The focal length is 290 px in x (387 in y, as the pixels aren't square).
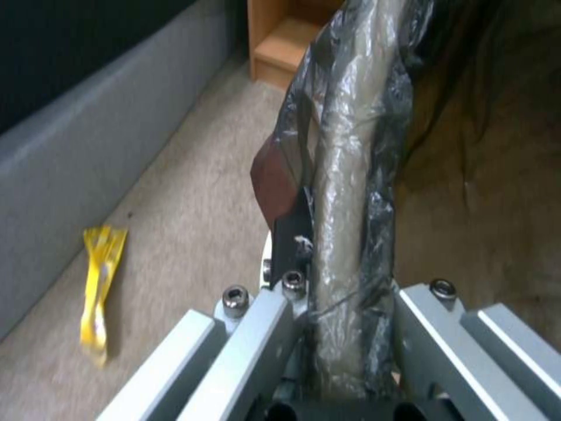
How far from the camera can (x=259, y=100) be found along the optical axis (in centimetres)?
73.2

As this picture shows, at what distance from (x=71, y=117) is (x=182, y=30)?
0.265 metres

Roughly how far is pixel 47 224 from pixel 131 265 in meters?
0.126

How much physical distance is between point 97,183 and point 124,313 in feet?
0.572

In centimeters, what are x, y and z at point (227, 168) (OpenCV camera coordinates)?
(-11.2, -7.3, 60.8)

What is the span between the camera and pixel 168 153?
62.5 cm

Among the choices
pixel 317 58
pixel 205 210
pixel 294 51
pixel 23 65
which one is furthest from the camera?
pixel 294 51

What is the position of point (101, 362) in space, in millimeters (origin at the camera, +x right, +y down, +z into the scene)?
(-255, 160, 404)

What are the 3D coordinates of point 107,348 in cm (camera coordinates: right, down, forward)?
(-25.4, 14.9, 41.5)

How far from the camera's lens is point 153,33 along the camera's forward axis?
1.664ft

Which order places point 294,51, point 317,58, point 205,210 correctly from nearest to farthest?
point 317,58
point 205,210
point 294,51

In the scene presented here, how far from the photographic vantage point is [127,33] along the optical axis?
1.496 feet

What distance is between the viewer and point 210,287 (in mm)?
468

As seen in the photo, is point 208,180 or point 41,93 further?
point 208,180

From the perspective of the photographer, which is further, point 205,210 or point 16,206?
point 205,210

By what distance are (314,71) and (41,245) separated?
0.477 meters

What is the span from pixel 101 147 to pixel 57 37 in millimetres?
135

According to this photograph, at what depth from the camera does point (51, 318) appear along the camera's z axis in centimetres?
43.3

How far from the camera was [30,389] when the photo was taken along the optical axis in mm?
383

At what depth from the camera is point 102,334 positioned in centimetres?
38.8

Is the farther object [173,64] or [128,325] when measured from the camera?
[173,64]

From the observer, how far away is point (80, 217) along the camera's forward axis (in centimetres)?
47.1

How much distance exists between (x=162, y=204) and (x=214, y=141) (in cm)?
16.7
